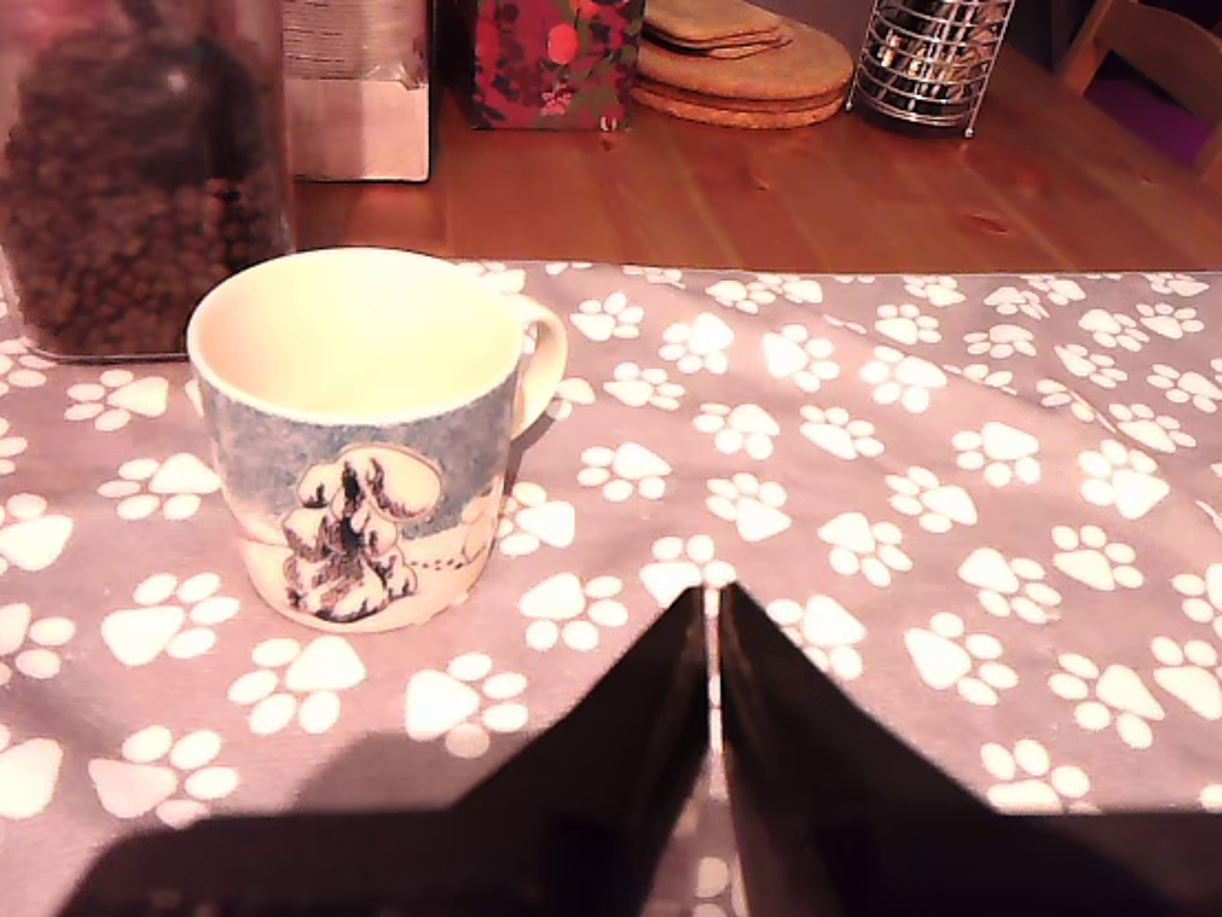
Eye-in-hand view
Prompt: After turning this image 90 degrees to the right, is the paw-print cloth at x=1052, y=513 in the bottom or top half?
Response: bottom

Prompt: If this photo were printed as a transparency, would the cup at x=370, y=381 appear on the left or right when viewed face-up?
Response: left

